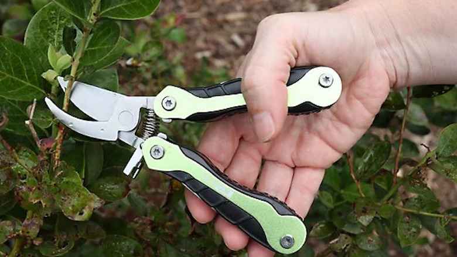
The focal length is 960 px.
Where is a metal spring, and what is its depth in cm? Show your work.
Location: (150, 124)
Endpoints: (147, 138), (152, 110)
Size in pixels = √((152 - 147)² + (138 - 110)²) = 28 px
Actual size ≈ 1.6 cm
Depth = focal length · actual size / size in pixels = 960 · 1.6 / 28 = 54.9 cm
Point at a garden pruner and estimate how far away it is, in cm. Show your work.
Location: (193, 162)
Endpoints: (45, 99), (300, 219)
Size in pixels = √((300 - 45)² + (219 - 99)²) = 282 px
Actual size ≈ 15.4 cm
Depth = focal length · actual size / size in pixels = 960 · 15.4 / 282 = 52.4 cm
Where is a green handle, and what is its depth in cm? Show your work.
Location: (232, 100)
Endpoints: (153, 107), (340, 86)
Size in pixels = √((340 - 153)² + (107 - 86)²) = 188 px
Actual size ≈ 10.3 cm
Depth = focal length · actual size / size in pixels = 960 · 10.3 / 188 = 52.6 cm
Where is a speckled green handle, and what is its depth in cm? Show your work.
Location: (228, 196)
Endpoints: (144, 142), (302, 244)
Size in pixels = √((302 - 144)² + (244 - 142)²) = 188 px
Actual size ≈ 10.3 cm
Depth = focal length · actual size / size in pixels = 960 · 10.3 / 188 = 52.6 cm
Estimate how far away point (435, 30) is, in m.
0.59
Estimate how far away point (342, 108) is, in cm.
58.2
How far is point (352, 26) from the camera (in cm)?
56.9
